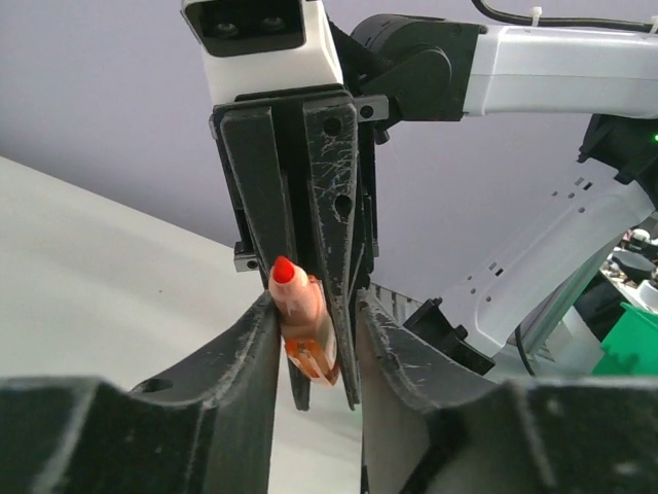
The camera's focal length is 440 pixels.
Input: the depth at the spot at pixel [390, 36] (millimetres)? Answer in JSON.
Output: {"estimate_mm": 261}
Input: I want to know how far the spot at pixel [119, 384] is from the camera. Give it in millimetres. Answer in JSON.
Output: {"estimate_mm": 408}
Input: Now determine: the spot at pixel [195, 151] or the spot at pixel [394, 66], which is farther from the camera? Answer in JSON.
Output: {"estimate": "spot at pixel [195, 151]"}
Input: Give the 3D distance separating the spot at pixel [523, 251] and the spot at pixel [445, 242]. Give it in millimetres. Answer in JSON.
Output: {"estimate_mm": 340}
